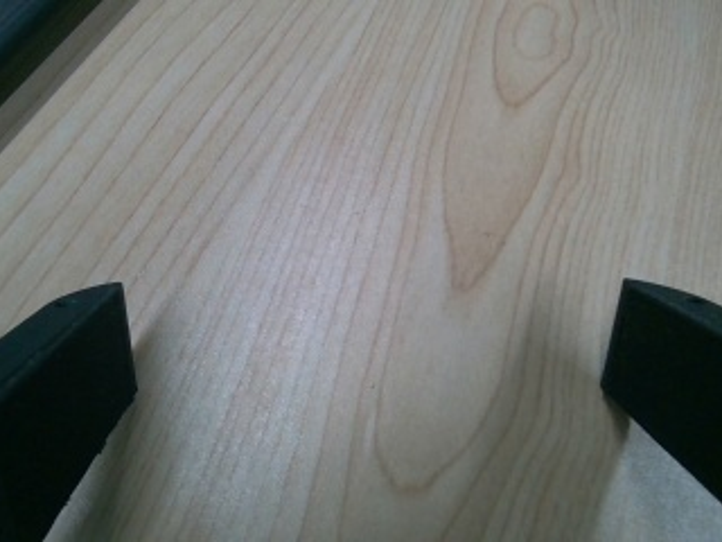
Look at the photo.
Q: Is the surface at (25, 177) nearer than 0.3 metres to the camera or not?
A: Yes.
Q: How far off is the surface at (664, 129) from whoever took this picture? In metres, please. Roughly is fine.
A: 0.18 metres.
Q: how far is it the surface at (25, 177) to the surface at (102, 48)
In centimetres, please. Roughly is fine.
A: 6 centimetres.
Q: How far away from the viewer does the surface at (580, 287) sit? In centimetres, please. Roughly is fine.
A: 15 centimetres.
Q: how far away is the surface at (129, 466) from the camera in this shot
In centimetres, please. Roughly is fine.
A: 12 centimetres.
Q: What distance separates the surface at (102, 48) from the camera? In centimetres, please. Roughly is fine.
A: 18 centimetres.
